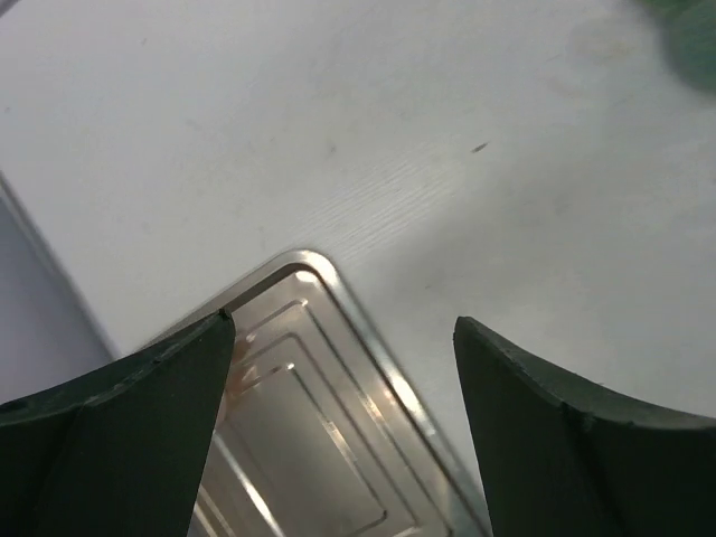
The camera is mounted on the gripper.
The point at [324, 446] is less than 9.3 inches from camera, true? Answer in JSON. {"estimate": false}
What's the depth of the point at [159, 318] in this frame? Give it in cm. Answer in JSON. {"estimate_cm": 42.5}
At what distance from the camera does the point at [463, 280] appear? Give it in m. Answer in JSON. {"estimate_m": 0.378}
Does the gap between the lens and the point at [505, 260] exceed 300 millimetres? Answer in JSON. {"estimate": true}
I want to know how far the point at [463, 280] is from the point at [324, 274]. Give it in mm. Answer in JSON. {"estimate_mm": 120}
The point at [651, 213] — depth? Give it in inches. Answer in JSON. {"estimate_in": 13.7}
